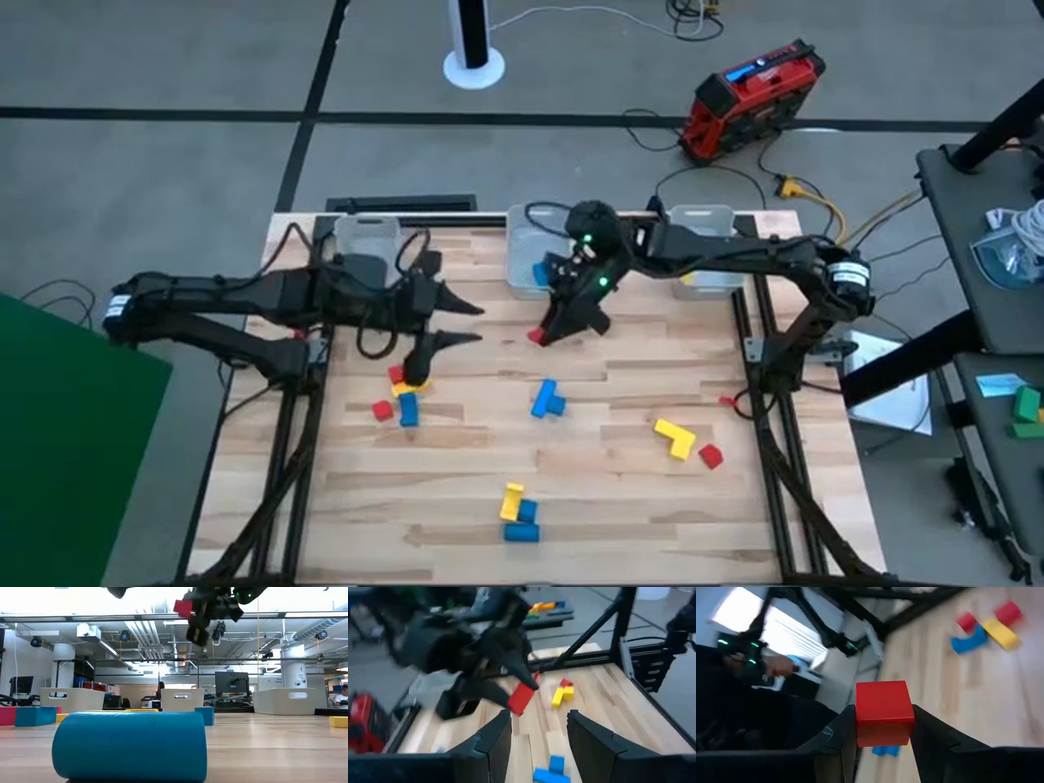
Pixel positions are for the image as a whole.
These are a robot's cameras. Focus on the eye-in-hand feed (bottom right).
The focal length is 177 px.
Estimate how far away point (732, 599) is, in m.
2.704
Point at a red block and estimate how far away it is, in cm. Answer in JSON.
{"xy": [883, 711], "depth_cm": 9.0}
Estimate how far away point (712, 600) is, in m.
2.588
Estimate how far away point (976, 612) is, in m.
0.403
